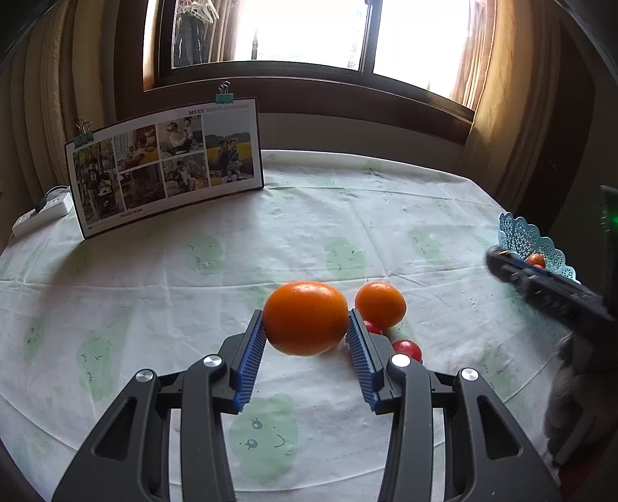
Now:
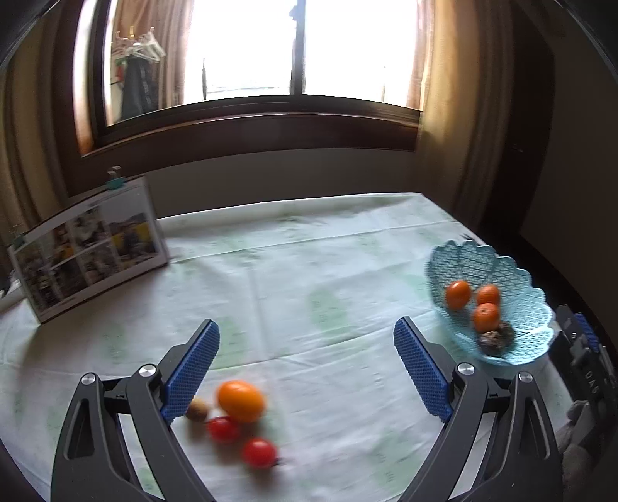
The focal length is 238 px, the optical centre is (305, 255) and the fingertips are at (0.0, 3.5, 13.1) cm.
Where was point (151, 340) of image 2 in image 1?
[258, 251]
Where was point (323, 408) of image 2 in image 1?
[440, 321]
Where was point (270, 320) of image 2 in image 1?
[381, 245]
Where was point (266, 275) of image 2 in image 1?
[368, 211]
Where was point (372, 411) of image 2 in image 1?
[474, 328]
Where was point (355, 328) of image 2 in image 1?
[449, 262]
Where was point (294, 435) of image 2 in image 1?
[422, 343]
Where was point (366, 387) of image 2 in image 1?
[466, 308]
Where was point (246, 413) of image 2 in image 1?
[393, 313]
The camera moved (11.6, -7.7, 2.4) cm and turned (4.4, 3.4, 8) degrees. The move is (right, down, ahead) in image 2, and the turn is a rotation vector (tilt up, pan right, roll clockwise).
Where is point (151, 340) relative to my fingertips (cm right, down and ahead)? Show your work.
Same point in image 1: (258, 251)
Lens distortion: too large to triangulate
Depth by eye ≈ 22.3 cm
Right of the camera ≈ -18.0 cm
Down from the camera ≈ 10.0 cm
Offset = (right, down, depth) − fingertips = (-18.0, 10.0, 22.3) − (0.0, 3.5, 13.1) = (-18.0, 6.5, 9.2) cm
Between the fingers? no
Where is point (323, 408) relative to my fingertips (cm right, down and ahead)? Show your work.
Same point in image 1: (440, 321)
Lens distortion: too large to triangulate
Depth by eye ≈ 18.3 cm
Right of the camera ≈ 1.6 cm
Down from the camera ≈ 13.9 cm
Offset = (right, down, depth) − fingertips = (1.6, 13.9, 18.3) − (0.0, 3.5, 13.1) = (1.6, 10.4, 5.2) cm
Between the fingers? no
